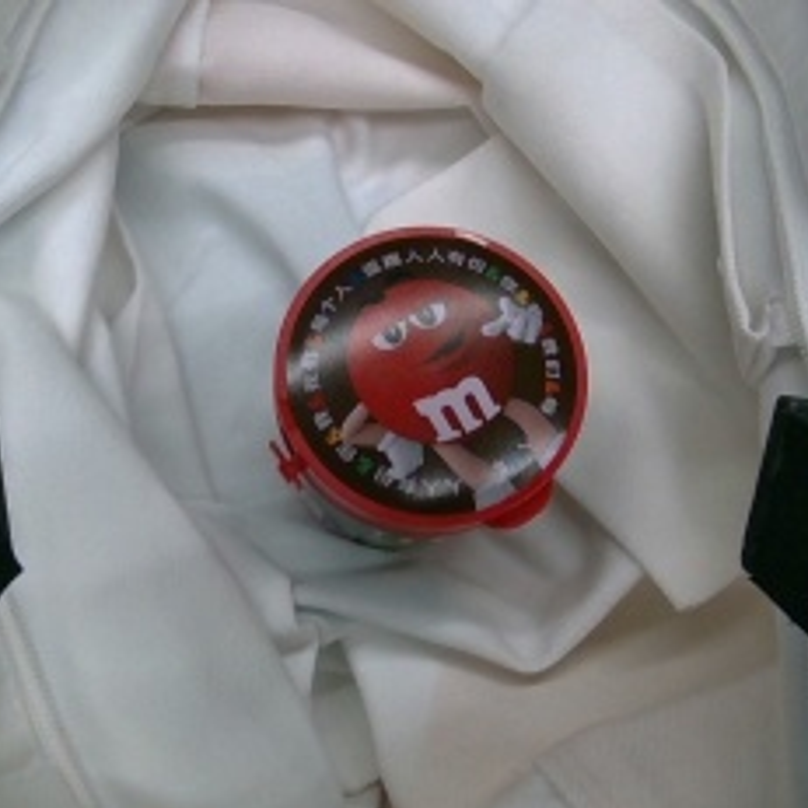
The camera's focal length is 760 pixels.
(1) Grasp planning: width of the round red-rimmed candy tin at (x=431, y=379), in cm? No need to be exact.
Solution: The round red-rimmed candy tin at (x=431, y=379): about 6 cm.
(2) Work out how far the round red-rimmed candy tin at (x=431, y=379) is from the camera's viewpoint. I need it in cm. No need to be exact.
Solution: Approximately 15 cm.
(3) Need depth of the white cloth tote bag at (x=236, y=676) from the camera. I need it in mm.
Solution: Close to 155 mm.
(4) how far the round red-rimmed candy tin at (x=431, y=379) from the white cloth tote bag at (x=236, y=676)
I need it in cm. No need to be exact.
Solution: 7 cm or so.
